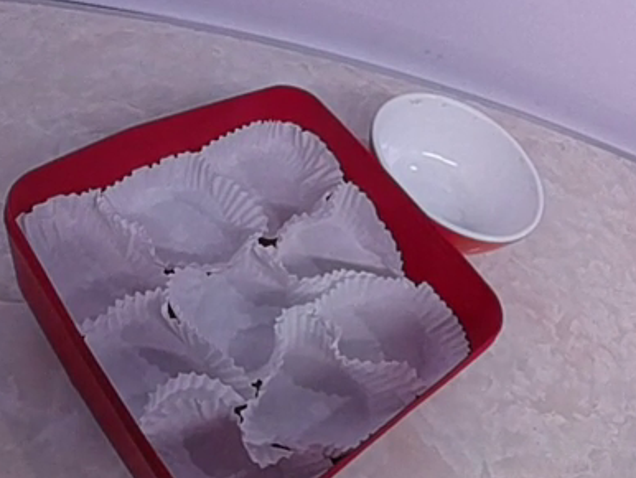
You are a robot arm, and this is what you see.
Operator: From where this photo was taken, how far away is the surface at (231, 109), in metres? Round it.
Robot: ~0.31 metres.
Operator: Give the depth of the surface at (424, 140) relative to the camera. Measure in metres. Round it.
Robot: ~0.37 metres.
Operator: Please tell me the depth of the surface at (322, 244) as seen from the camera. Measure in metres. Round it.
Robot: ~0.32 metres.
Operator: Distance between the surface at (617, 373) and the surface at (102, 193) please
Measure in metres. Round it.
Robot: ~0.35 metres.
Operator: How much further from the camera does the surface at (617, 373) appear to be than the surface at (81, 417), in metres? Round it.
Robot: ~0.12 metres.
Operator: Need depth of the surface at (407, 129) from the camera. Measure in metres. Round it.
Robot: ~0.36 metres.
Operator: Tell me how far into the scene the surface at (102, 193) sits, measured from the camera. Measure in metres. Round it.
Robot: ~0.29 metres.
